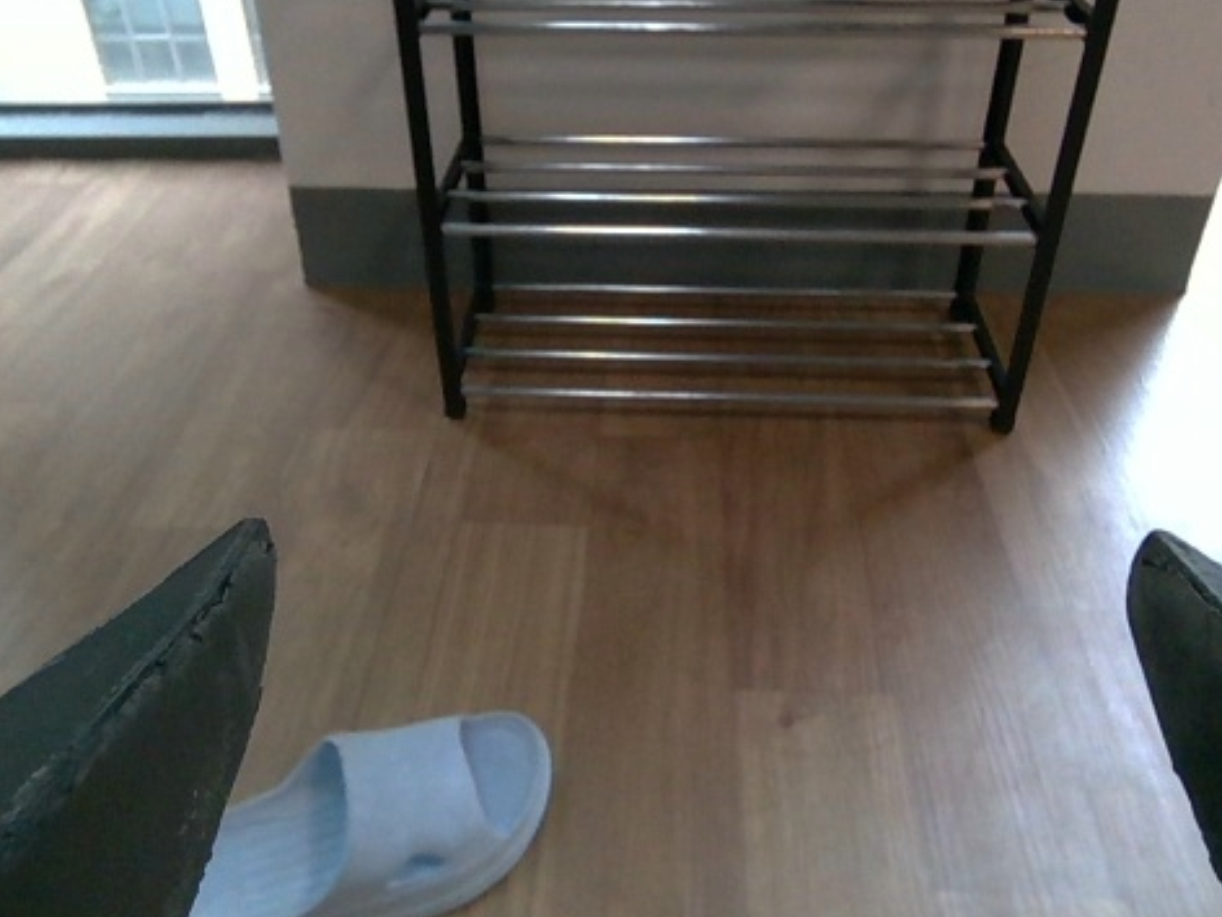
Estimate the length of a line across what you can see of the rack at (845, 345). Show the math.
Physical size ≈ 51.3 cm
Edges: (402, 62), (1104, 62)
Apparent size = 1104 - 402 = 702 px
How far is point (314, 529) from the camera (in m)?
0.81
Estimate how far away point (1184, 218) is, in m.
1.06
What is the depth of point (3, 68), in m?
1.54
